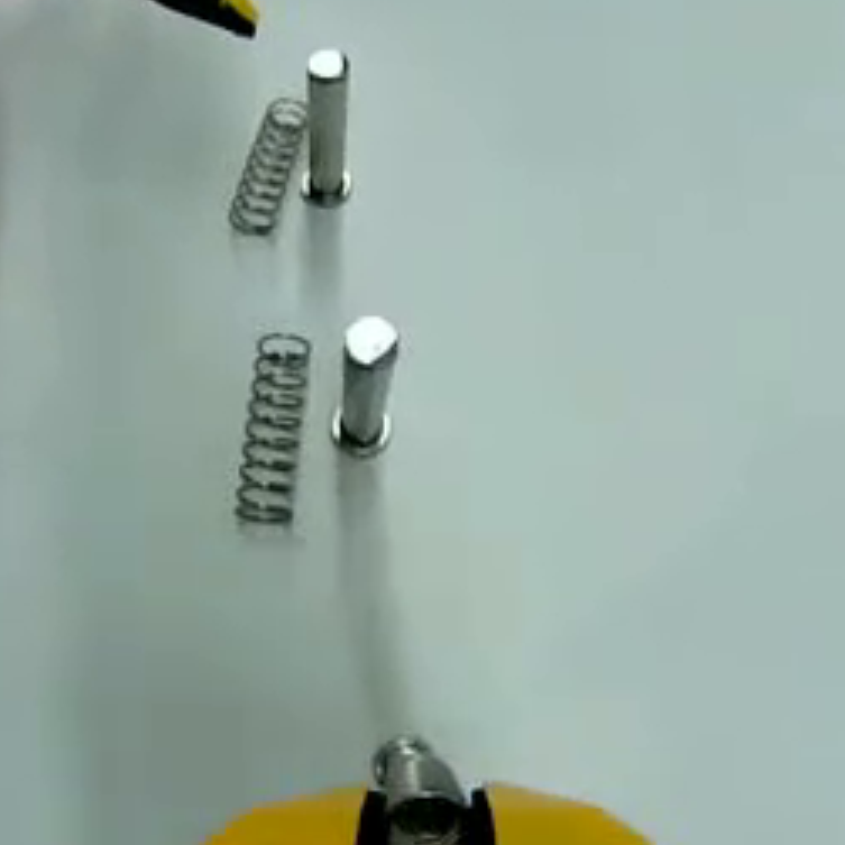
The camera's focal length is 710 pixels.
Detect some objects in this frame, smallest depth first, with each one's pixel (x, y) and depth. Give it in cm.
- silver metal pin: [372, 348], 14.7 cm
- silver metal pin: [324, 173], 21.2 cm

